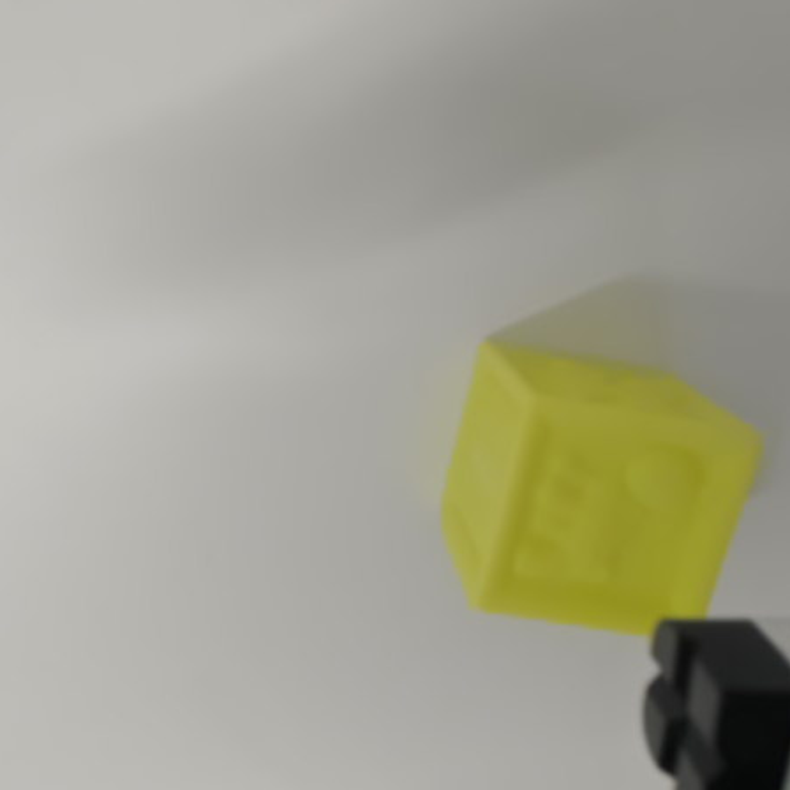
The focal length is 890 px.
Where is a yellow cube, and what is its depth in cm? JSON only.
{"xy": [600, 482], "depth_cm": 20.4}
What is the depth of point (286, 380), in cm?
25.1
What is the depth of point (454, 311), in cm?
24.6
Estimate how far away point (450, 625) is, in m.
0.273
